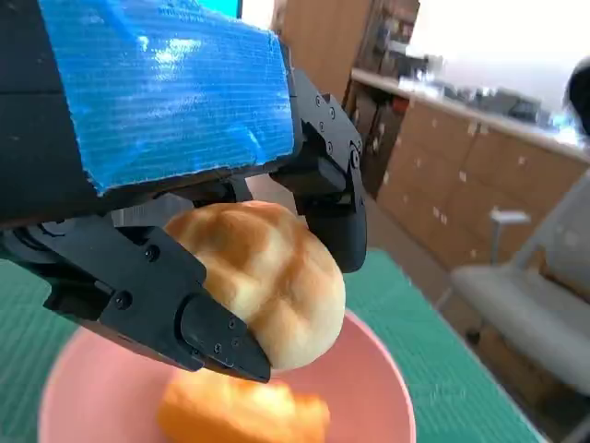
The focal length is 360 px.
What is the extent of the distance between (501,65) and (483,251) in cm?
115.0

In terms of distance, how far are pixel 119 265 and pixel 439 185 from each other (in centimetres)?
215.8

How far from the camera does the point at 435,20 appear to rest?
2.612 metres

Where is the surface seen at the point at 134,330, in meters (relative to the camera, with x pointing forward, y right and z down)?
(0.076, -0.034, 0.023)

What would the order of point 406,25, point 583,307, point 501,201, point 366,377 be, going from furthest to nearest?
point 406,25
point 501,201
point 583,307
point 366,377

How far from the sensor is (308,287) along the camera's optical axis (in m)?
0.112

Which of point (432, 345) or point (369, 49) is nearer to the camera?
point (432, 345)

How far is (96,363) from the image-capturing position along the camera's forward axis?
0.206 meters

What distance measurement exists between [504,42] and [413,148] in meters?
0.767

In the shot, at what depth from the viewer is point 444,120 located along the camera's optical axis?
6.714ft

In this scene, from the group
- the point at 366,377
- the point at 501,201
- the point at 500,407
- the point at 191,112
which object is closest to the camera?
the point at 191,112

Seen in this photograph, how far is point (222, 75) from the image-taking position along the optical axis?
0.233 ft

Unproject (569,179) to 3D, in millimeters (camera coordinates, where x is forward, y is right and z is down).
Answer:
(1417, 1090, -175)

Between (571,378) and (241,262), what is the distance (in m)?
1.100

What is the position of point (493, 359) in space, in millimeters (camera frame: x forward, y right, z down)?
(1326, 739, 502)

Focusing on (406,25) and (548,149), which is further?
(406,25)

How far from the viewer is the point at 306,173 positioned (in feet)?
0.402

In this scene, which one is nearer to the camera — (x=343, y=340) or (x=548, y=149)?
(x=343, y=340)

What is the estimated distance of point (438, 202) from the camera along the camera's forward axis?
2038mm

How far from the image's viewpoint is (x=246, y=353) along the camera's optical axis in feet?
0.336

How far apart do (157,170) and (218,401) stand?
18.2cm

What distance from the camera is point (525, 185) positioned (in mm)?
1572

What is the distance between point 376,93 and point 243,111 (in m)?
2.929
